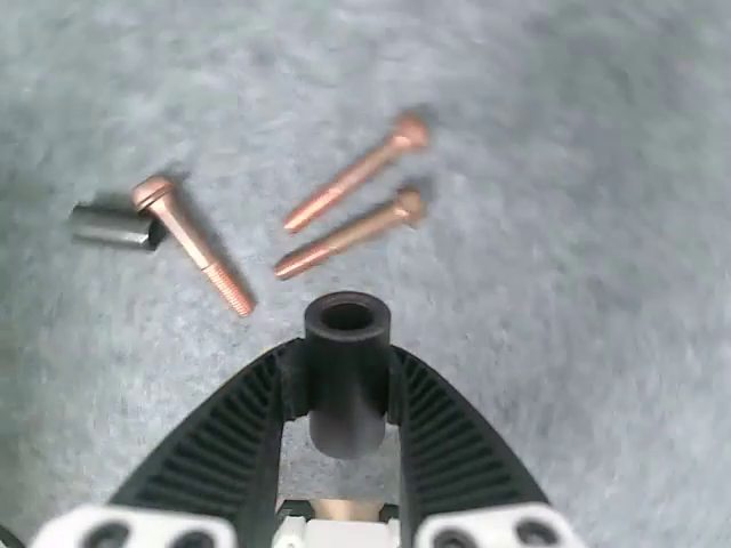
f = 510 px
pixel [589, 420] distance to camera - 26.7 cm
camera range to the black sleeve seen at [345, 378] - 11.1 cm
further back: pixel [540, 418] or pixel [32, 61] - Pixel [540, 418]
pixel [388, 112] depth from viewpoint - 22.9 cm
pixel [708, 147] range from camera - 23.4 cm
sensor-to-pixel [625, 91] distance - 22.7 cm
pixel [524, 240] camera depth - 24.4 cm
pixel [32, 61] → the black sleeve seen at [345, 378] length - 21.5 cm
